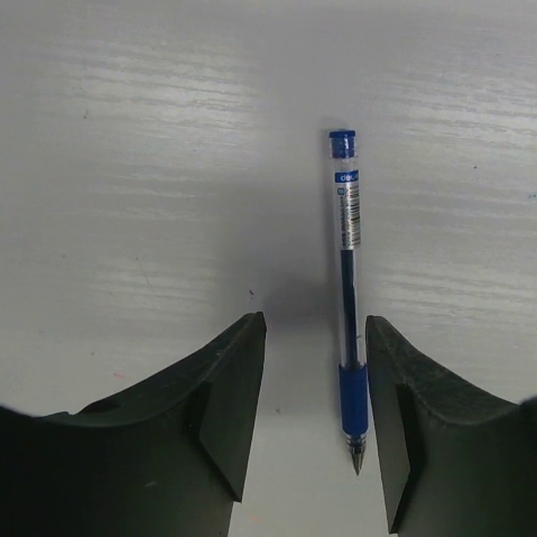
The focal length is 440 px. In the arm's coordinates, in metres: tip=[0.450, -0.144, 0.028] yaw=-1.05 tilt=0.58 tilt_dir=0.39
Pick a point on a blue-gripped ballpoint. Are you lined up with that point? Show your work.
Blue-gripped ballpoint: pixel (344, 164)
Spot straight below the gripper: (313, 310)
Error right in the picture ≈ 0.011 m
Error up in the picture ≈ 0.053 m
Picture right, in the arm's axes = (cos(yaw), sin(yaw)) = (cos(-1.05), sin(-1.05)) = (0.498, -0.867)
Picture up, in the arm's axes = (-sin(yaw), cos(yaw)) = (0.867, 0.498)
Move = error right · picture right + error up · picture up = 0.011 · (0.498, -0.867) + 0.053 · (0.867, 0.498) = (0.051, 0.017) m
Goal = tip + move = (0.450, -0.144) + (0.051, 0.017) = (0.501, -0.127) m
Length of the move = √(0.051² + 0.017²) = 0.054 m
Lined up (within 0.02 m)? 0.054 ≥ 0.02, so no
